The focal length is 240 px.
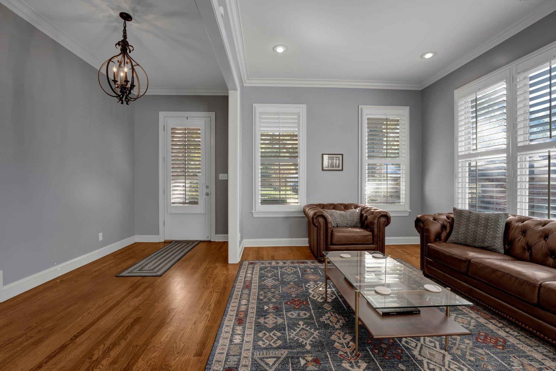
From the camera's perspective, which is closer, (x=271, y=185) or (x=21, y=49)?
(x=21, y=49)

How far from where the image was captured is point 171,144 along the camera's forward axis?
4688 millimetres

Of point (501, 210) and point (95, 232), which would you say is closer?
point (501, 210)

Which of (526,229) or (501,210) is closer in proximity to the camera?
(526,229)

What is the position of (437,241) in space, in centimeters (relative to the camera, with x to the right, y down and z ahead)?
(188, 66, 289)

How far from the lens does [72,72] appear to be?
10.5 ft

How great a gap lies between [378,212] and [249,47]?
2.88m

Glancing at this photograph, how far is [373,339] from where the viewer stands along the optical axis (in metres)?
1.74

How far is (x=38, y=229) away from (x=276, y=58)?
359 cm

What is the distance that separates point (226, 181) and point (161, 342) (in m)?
3.26

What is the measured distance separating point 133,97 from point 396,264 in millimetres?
5059

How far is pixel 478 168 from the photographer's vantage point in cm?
328

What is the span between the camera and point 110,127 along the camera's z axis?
3986mm

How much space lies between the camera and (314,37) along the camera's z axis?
3.04 metres

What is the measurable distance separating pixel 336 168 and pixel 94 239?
3966 millimetres

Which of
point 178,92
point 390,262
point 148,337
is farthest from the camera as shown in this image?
point 178,92

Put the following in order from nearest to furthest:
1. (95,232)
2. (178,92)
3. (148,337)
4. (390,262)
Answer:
(148,337) < (390,262) < (95,232) < (178,92)

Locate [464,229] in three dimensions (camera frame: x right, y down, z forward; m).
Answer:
(2.08, 0.49, 2.73)

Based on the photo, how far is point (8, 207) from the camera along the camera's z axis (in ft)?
7.84

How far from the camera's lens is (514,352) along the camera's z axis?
5.27 feet

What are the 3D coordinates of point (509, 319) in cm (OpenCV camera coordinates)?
(181, 104, 191)

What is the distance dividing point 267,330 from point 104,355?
1.09m

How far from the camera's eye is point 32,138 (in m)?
2.64
